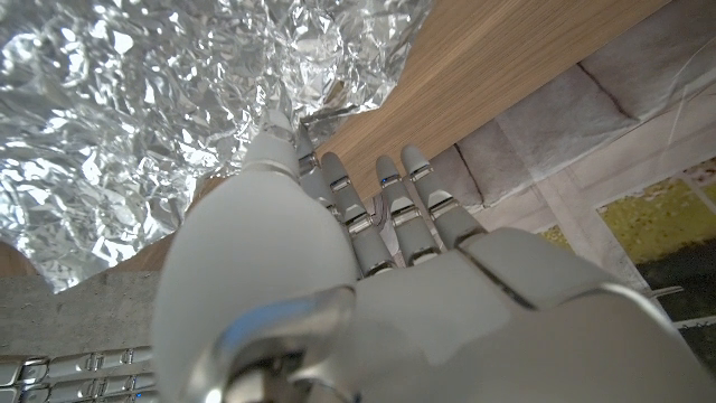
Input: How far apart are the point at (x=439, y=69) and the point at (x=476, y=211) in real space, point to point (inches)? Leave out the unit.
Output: 8.7
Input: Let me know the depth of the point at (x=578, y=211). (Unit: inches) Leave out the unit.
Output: 12.7
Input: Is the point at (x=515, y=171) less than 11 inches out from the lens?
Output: No.
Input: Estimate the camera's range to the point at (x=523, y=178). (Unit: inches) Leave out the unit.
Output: 14.6
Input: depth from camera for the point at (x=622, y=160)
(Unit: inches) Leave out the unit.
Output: 11.7
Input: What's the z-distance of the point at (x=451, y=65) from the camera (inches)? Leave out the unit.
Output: 11.6
